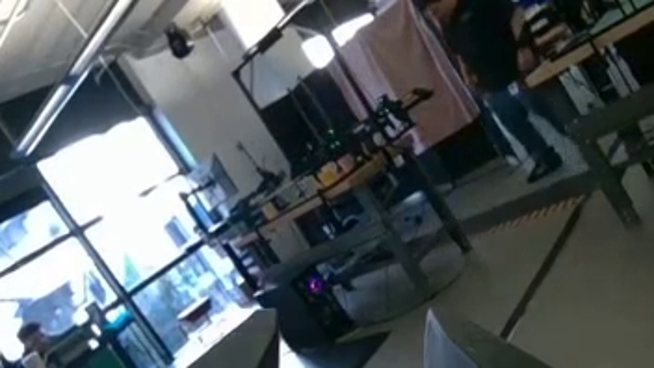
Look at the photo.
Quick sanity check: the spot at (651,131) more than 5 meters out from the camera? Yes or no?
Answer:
no
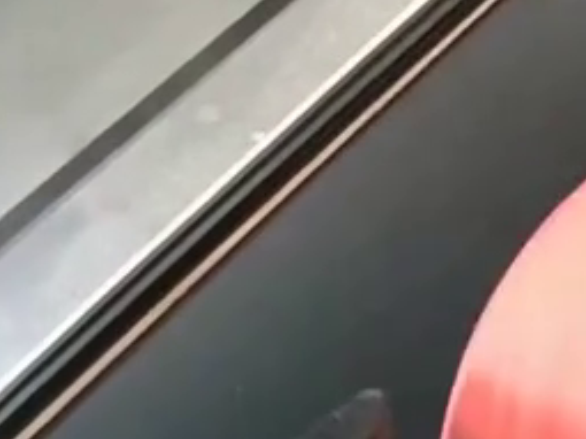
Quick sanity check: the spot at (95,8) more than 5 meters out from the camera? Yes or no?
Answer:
no
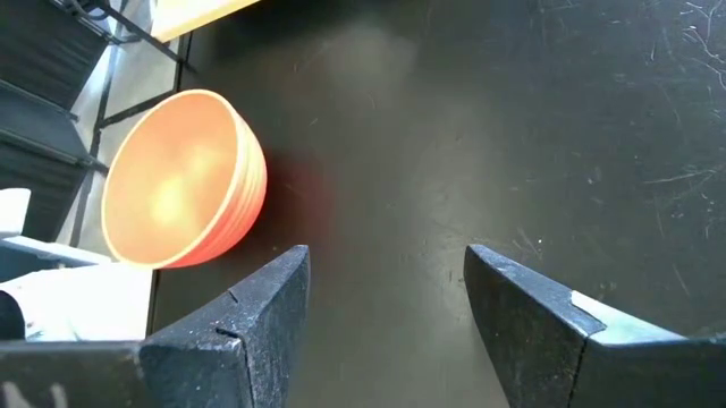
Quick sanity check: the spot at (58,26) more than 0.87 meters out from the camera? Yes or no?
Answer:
yes
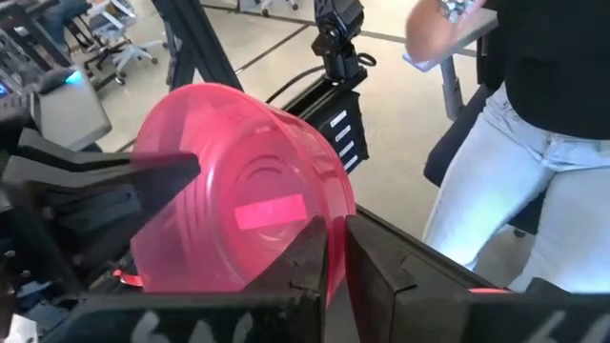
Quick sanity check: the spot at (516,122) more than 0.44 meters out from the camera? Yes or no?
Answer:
yes
